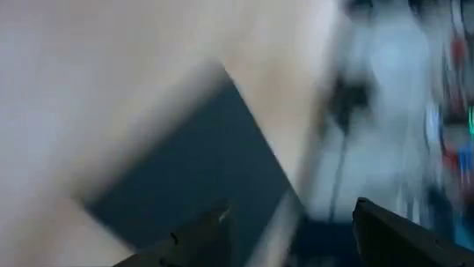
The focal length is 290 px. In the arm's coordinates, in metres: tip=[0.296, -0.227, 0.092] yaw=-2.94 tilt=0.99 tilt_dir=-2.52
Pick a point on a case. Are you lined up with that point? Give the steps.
Case: at (193, 180)
Spot straight below the gripper: (173, 196)
Gap right in the picture ≈ 0.012 m
Gap up in the picture ≈ 0.009 m
Picture right, in the arm's axes = (cos(yaw), sin(yaw)) = (cos(-2.94), sin(-2.94)) = (-0.980, -0.200)
Picture up, in the arm's axes = (-sin(yaw), cos(yaw)) = (0.200, -0.980)
Move = gap right × picture right + gap up × picture up = 0.012 × (-0.980, -0.200) + 0.009 × (0.200, -0.980) = (-0.010, -0.011) m
Goal = tip + move = (0.296, -0.227) + (-0.010, -0.011) = (0.286, -0.238) m
Distance to move = √((-0.010)² + (-0.011)²) = 0.015 m
Lined up (within 0.02 m)? 0.015 < 0.02, so yes
